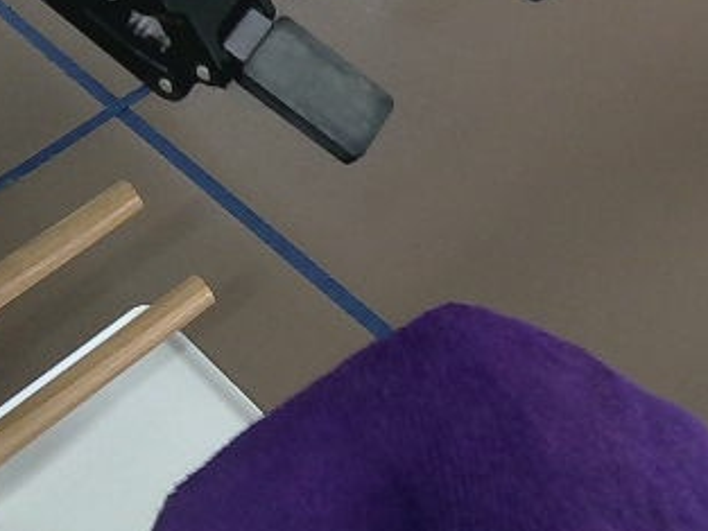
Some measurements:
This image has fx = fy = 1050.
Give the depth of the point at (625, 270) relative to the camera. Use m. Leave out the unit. 0.557
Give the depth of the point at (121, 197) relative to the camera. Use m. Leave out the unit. 0.434
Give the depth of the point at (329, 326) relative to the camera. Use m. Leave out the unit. 0.551
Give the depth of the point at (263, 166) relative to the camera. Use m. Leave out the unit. 0.620
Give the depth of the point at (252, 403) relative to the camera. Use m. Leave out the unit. 0.523
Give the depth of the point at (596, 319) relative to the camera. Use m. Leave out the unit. 0.540
